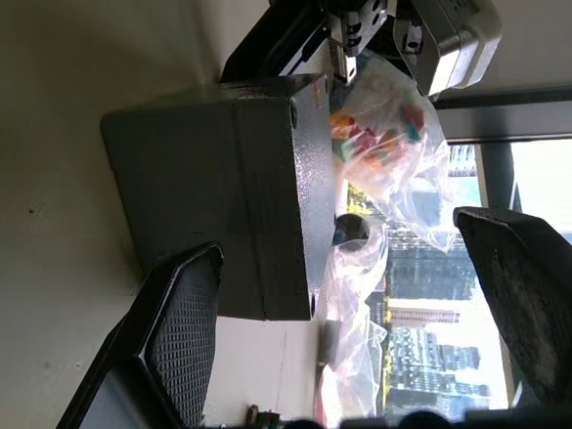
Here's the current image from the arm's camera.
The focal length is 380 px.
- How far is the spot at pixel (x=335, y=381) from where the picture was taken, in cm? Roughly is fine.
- 45 cm
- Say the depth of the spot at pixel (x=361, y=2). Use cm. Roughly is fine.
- 17 cm
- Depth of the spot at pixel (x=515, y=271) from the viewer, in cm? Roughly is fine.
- 7 cm
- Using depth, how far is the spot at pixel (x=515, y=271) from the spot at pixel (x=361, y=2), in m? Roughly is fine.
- 0.14 m
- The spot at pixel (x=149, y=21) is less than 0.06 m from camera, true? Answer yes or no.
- no
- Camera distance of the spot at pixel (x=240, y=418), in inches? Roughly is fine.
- 8 in
